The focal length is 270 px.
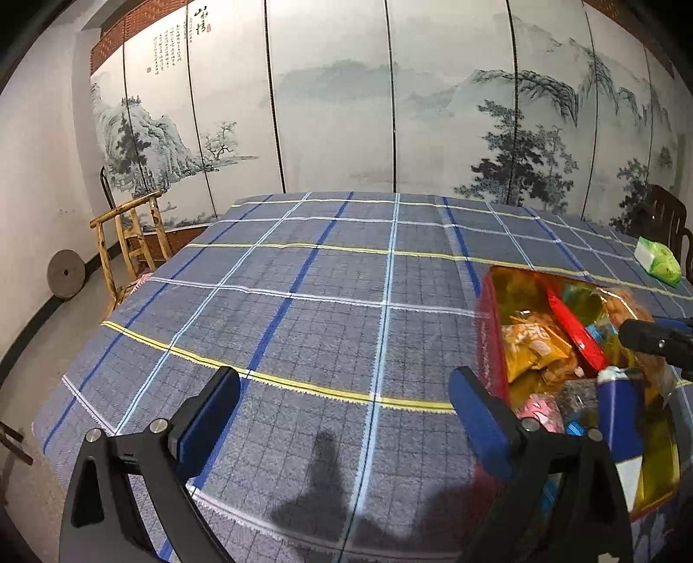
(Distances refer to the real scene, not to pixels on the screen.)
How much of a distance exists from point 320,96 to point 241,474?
1.139 meters

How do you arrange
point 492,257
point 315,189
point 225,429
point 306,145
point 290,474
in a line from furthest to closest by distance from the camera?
1. point 315,189
2. point 306,145
3. point 492,257
4. point 225,429
5. point 290,474

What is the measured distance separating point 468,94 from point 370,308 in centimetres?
98.0

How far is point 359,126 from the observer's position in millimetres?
894

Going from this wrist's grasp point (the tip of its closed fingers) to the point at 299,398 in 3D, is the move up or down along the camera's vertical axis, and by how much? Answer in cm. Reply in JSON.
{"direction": "down", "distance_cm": 4.2}

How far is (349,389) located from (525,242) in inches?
14.91

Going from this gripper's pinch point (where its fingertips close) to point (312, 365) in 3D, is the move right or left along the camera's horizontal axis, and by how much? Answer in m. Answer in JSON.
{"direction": "left", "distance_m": 0.026}

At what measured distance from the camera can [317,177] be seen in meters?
1.063

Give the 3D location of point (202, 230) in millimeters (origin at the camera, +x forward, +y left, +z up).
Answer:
(1383, 841, 373)

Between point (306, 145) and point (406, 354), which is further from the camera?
point (306, 145)

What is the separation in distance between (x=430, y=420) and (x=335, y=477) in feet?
0.246

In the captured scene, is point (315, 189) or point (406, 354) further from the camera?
point (315, 189)

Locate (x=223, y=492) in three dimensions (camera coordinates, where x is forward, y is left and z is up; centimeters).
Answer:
(12.3, 7.8, -12.8)

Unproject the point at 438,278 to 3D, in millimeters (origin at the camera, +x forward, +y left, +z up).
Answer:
(295, -107, 18)

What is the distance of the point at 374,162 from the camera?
98.0 cm

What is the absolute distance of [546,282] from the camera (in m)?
0.212

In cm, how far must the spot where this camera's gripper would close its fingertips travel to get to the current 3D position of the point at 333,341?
9.9

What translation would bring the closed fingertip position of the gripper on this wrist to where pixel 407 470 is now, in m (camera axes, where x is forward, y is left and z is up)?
(0.006, -0.039, -0.075)

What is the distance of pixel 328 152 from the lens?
986 millimetres

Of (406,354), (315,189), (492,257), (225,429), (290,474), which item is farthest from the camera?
(315,189)

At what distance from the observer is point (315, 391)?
189 mm

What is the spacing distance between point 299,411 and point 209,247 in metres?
0.344

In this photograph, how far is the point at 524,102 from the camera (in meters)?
0.645

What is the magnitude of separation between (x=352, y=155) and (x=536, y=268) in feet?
2.915

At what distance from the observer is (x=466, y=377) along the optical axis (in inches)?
3.75

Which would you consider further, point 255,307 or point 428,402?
point 255,307

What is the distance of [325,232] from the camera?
406 millimetres
